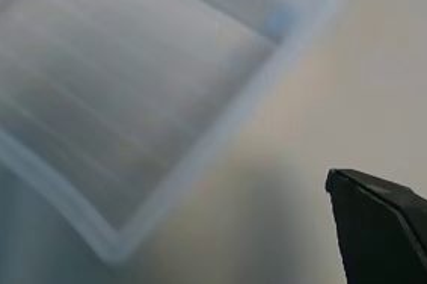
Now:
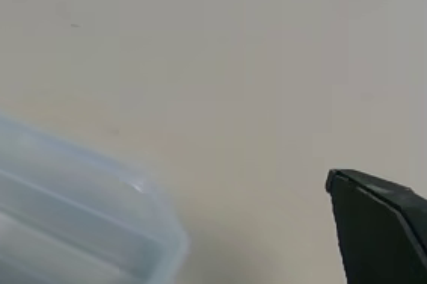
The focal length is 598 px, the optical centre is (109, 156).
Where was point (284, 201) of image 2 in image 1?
out of view
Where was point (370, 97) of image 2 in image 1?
out of view
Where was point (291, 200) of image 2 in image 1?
out of view
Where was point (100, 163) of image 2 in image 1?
out of view
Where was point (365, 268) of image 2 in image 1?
on the gripper
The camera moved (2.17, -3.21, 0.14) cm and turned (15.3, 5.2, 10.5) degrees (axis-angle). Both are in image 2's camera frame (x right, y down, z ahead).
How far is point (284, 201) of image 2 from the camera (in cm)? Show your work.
Match in image 1: out of view, so can't triangulate
Depth ≈ 20.6 cm
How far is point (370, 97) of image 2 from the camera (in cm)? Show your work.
Match in image 1: out of view, so can't triangulate
Depth ≈ 23.0 cm
